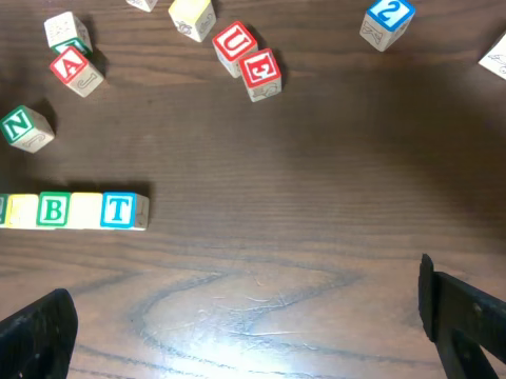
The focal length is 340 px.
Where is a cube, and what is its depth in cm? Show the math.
Pixel: (25, 126)
Opposite edges: (11, 143), (43, 116)
Size in the image = √((43 - 11)² + (143 - 116)²) = 42 px
Real size ≈ 3.9 cm
Depth = focal length · real size / size in the image = 340 · 3.9 / 42 = 31.6 cm
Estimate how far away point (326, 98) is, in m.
0.311
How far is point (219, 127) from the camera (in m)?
0.319
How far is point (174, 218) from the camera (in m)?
0.310
